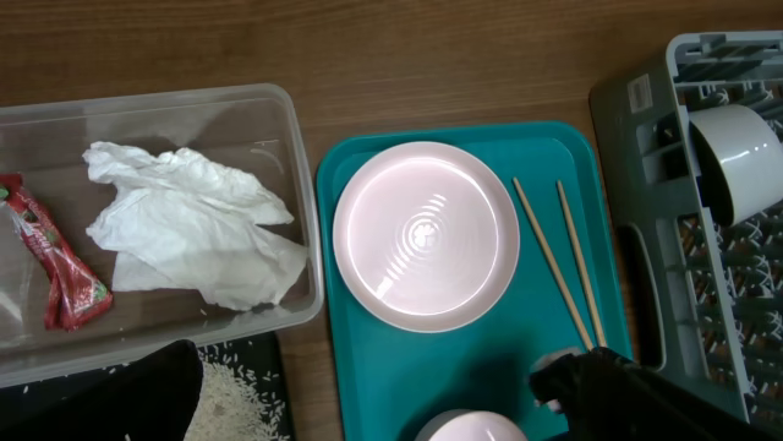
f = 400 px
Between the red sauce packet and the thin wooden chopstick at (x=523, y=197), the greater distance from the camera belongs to the thin wooden chopstick.
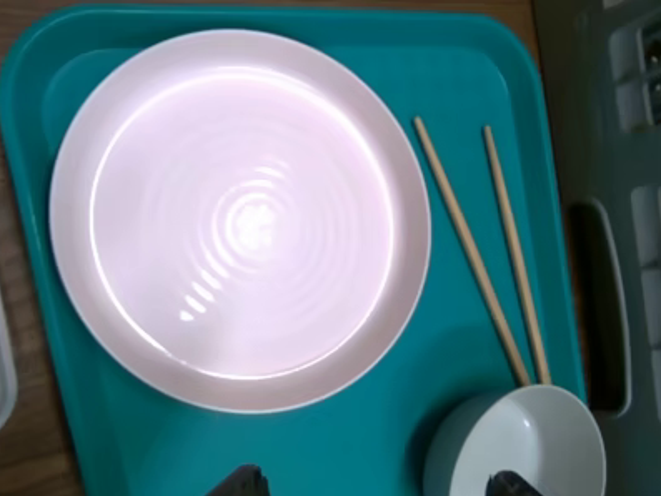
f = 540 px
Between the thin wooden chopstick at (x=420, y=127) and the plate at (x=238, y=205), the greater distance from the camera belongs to the thin wooden chopstick.
